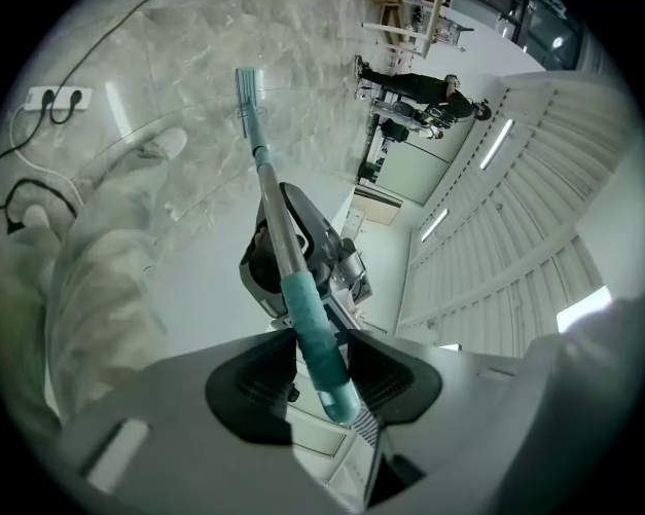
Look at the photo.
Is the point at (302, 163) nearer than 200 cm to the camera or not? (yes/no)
yes
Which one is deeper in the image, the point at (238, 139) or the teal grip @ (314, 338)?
the point at (238, 139)
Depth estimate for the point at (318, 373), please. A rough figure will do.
0.08 m
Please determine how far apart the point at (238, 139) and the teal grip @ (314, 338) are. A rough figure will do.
0.91 m
